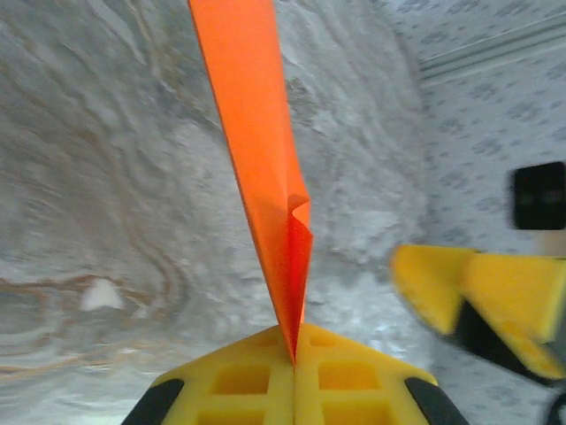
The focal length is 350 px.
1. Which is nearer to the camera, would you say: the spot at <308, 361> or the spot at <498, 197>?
the spot at <308, 361>
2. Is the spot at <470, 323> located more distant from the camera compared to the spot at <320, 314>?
no
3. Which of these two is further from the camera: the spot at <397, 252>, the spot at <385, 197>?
the spot at <385, 197>
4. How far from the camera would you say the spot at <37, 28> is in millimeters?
181 mm
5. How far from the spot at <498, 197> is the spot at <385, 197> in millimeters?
287 mm
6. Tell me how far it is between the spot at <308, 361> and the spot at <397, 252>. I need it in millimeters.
156 mm
